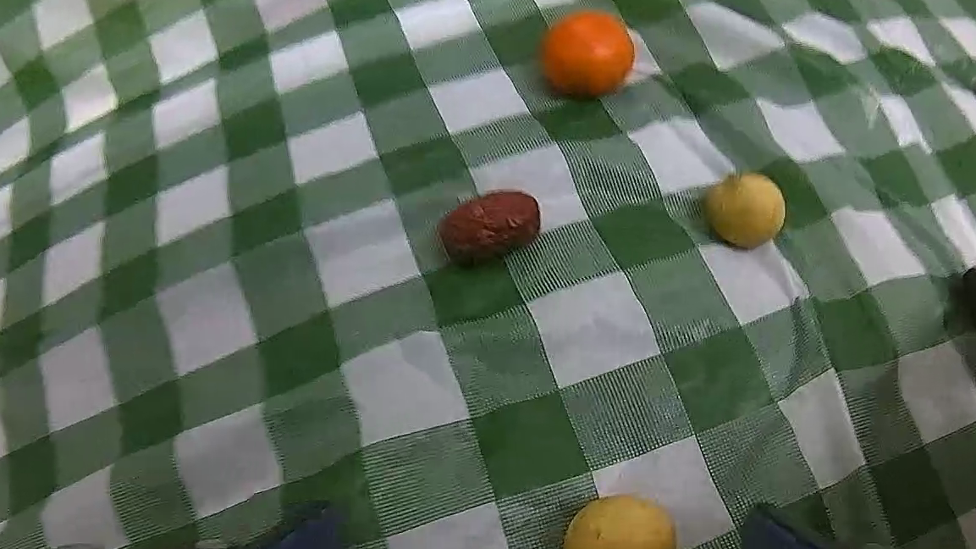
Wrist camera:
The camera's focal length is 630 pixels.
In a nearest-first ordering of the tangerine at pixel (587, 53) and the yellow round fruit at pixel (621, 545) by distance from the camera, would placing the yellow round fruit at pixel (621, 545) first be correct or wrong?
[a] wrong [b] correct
b
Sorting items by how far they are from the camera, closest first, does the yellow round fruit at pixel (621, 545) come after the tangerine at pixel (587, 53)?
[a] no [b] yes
a
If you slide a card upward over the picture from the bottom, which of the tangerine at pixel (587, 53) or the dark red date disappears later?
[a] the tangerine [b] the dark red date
a
